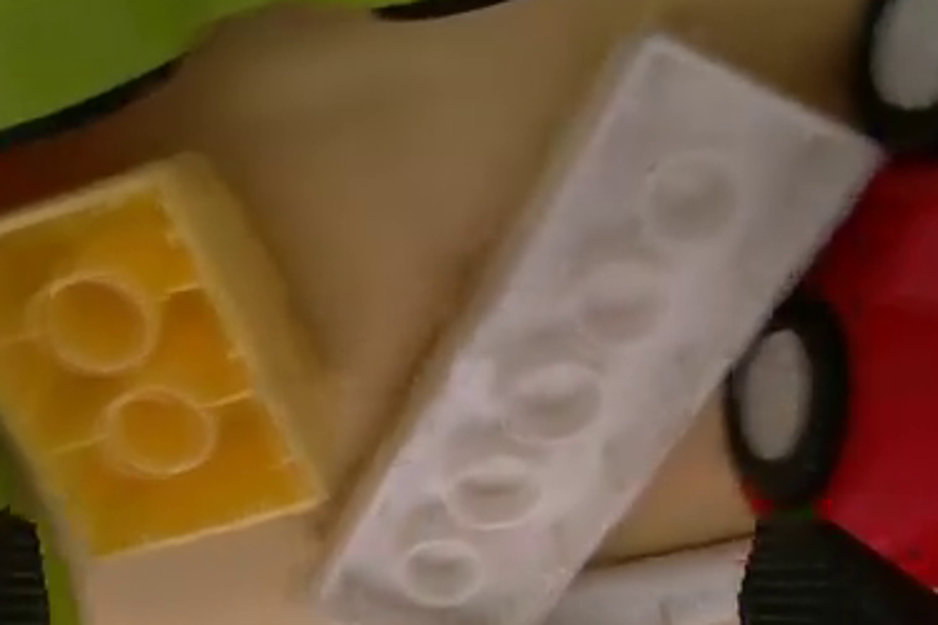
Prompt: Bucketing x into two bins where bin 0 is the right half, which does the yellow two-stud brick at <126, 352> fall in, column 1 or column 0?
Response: column 1

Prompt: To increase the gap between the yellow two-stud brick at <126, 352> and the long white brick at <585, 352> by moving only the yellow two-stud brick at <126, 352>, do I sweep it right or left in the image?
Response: left

